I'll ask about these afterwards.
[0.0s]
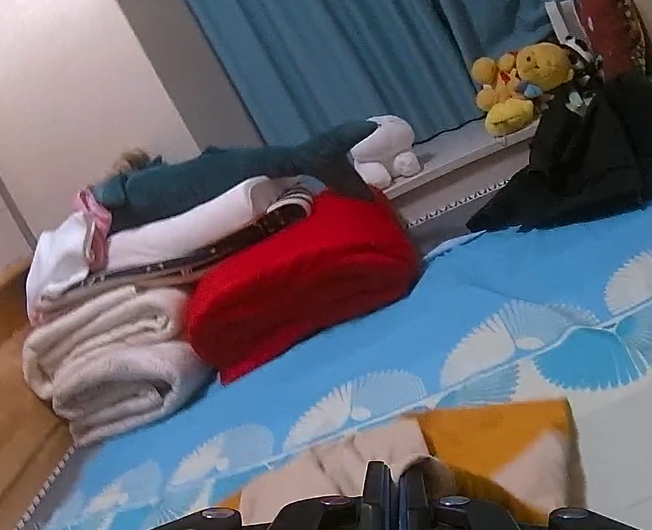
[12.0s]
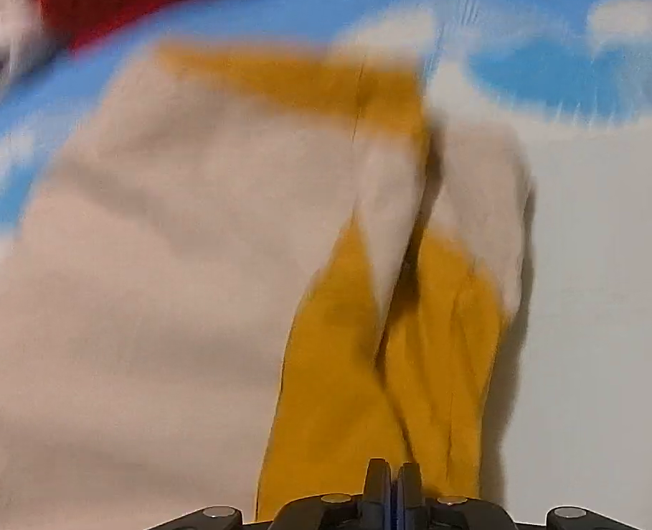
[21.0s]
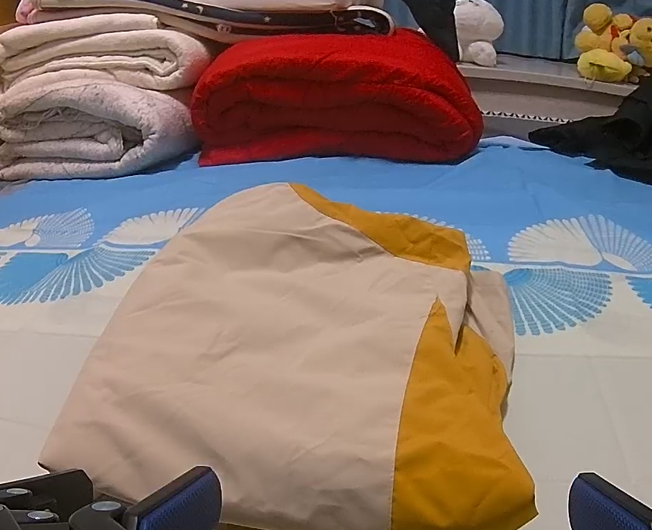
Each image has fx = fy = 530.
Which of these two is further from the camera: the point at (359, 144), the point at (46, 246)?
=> point at (359, 144)
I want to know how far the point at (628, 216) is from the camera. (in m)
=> 0.78
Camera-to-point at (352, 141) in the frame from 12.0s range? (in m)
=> 0.30
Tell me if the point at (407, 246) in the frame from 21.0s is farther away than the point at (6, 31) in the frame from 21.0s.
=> no
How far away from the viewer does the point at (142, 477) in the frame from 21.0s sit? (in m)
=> 0.28
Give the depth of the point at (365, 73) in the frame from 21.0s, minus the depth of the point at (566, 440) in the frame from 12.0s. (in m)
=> 0.75
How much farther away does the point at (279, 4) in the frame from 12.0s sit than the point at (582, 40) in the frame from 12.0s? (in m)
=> 0.32
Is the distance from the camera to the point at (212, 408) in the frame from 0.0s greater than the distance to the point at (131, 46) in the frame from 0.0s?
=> no
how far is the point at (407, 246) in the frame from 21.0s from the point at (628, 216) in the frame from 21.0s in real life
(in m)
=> 0.50
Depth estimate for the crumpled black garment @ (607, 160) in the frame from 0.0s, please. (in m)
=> 1.02
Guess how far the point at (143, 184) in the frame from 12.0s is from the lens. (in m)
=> 0.31
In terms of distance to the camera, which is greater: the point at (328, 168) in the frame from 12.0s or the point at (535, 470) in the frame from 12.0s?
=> point at (328, 168) in the frame from 12.0s
